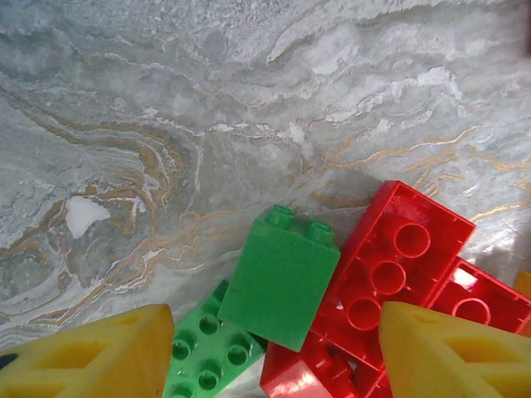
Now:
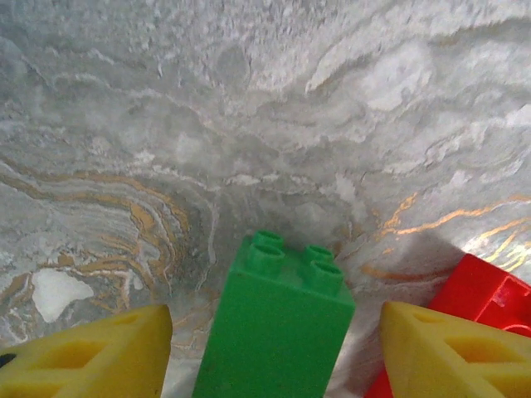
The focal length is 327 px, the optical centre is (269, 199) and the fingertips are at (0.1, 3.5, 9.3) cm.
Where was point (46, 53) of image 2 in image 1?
[85, 39]
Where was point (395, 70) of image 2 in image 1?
[332, 45]
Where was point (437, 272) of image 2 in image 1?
[370, 199]
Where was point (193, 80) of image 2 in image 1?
[187, 55]
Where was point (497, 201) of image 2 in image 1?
[414, 143]
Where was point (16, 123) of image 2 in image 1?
[62, 89]
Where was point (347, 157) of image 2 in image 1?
[297, 110]
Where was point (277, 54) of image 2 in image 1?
[246, 35]
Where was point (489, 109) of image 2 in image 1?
[404, 72]
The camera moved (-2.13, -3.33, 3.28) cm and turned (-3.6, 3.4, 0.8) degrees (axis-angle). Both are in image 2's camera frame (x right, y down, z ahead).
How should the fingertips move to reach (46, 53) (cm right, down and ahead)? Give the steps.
Same point in image 1: (85, 39)
Lens distortion: small
Without the rotation = (85, 39) rotated by (3.6, -3.4, -0.8) degrees = (49, 9)
Parallax in y = 9 - 53 = -44 px
Pixels from centre = 9 - 199 = -190 px
Depth = (focal length * move down - pixels from centre * move ahead) / parallax = (327 * (-3.33) - (-190) * 3.28) / (-44) = (-1088.91 - (-623.2)) / (-44) = -465.71 / (-44) = 10.6 cm
Right of the camera ≈ -7.4 cm
Down from the camera ≈ -4.8 cm
From the fingertips = (right, down, depth) - fingertips = (-7.4, -4.8, 10.6) - (0.1, 3.5, 9.3) = (-7.5, -8.3, 1.3) cm
Between the fingers? no
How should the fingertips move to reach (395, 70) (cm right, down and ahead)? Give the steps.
Same point in image 1: (332, 45)
Lens distortion: small
Without the rotation = (332, 45) rotated by (3.6, -3.4, -0.8) degrees = (311, 20)
Parallax in x = 311 - 395 = -84 px
Pixels from centre = 311 - 269 = 42 px
Depth = (focal length * move right - pixels from centre * move ahead) / parallax = (327 * (-2.13) - 42 * 3.28) / (-84) = (-696.51 - 137.76) / (-84) = -834.27 / (-84) = 9.9 cm
Right of the camera = (x - centre x) * depth / focal length = (395 - 269) * 9.9 / 327 = 3.8 cm
Down from the camera = (y - centre y) * depth / focal length = (70 - 199) * 9.9 / 327 = -3.9 cm
From the fingertips = (right, down, depth) - fingertips = (3.8, -3.9, 9.9) - (0.1, 3.5, 9.3) = (3.7, -7.4, 0.6) cm
Between the fingers? no
